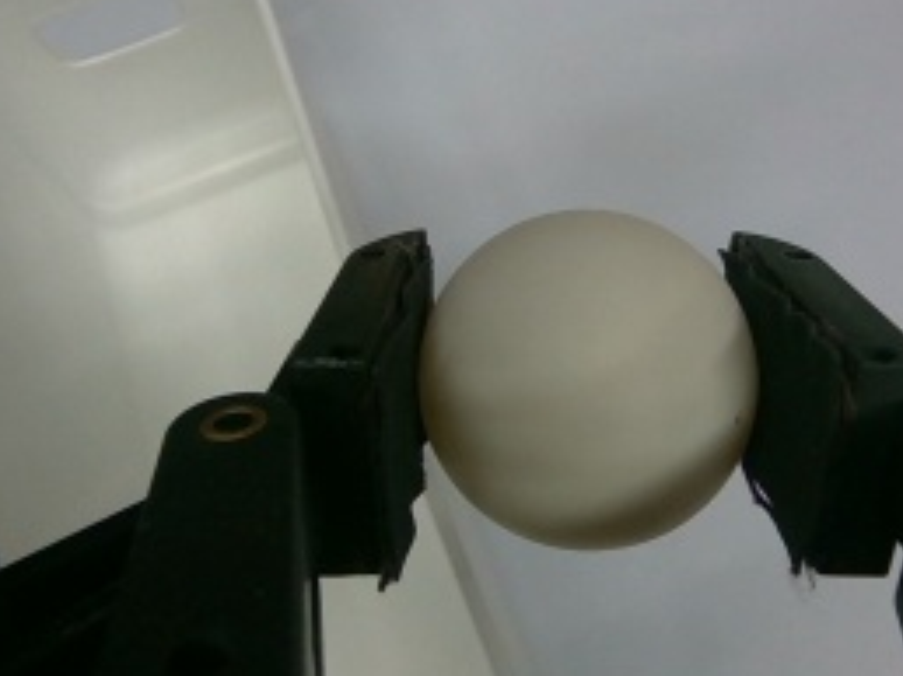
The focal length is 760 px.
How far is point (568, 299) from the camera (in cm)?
9.2
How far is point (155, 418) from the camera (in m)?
0.25
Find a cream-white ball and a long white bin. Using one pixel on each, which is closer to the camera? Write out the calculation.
Cream-white ball: pixel (589, 376), depth ~ 8.7 cm
Long white bin: pixel (29, 285), depth ~ 21.5 cm
Depths: 8.7 < 21.5
Closer to the camera: cream-white ball
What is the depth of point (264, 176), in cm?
27.3
